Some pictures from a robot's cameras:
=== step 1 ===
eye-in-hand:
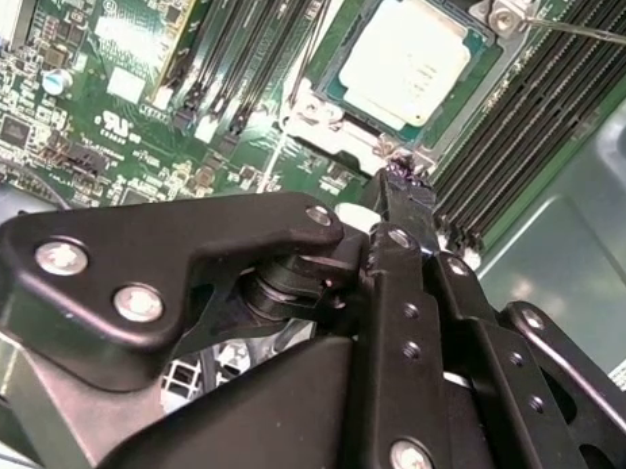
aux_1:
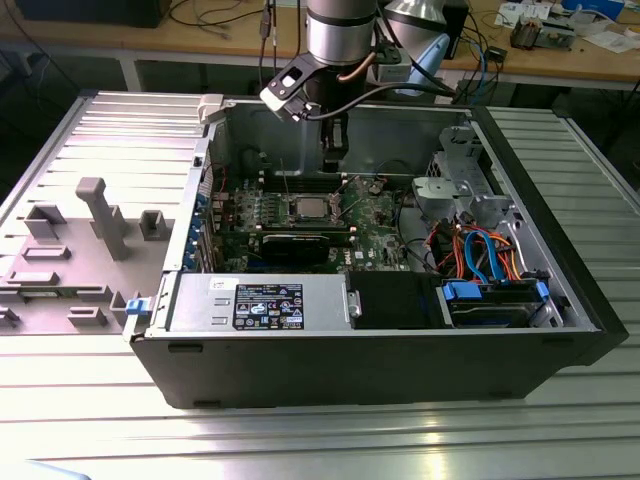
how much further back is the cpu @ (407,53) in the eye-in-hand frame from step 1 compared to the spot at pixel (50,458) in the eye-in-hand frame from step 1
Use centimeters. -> About 14 centimetres
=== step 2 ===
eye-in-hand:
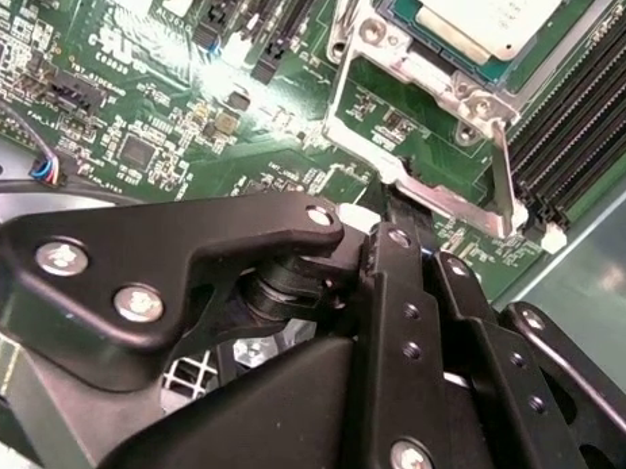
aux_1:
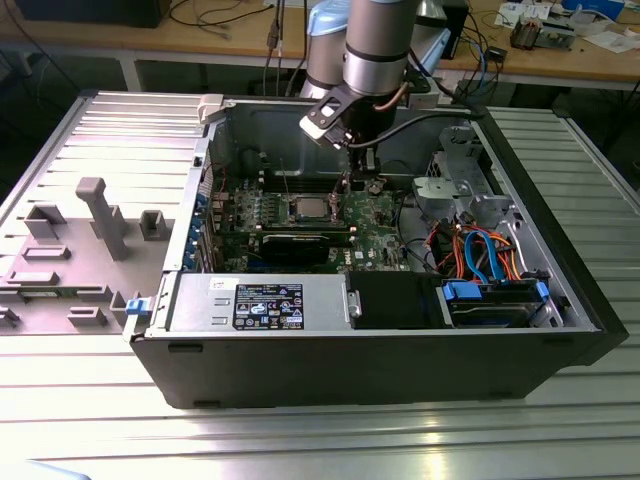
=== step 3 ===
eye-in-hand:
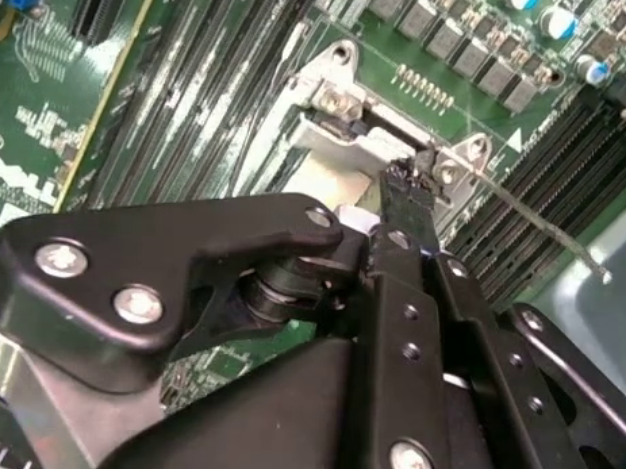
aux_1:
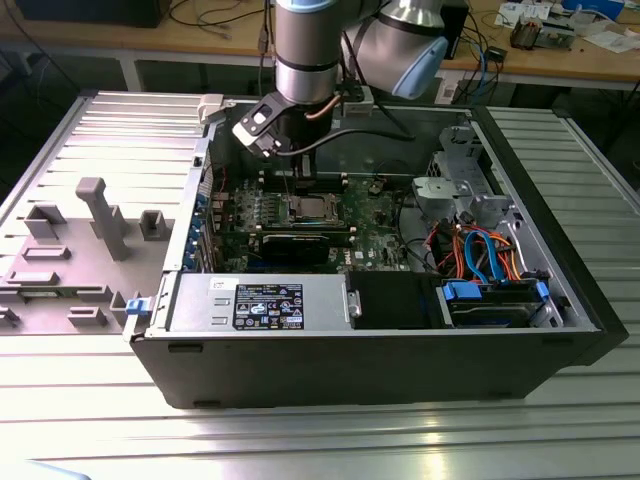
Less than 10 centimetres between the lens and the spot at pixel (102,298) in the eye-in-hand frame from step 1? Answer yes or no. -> Yes
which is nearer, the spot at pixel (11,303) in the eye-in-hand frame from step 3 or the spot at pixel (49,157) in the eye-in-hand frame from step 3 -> The spot at pixel (11,303) in the eye-in-hand frame from step 3
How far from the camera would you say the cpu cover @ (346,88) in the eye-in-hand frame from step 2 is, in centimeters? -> About 19 centimetres
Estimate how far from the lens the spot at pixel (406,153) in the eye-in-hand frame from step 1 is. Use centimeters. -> About 23 centimetres
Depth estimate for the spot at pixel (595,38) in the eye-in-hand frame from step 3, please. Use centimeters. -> About 16 centimetres
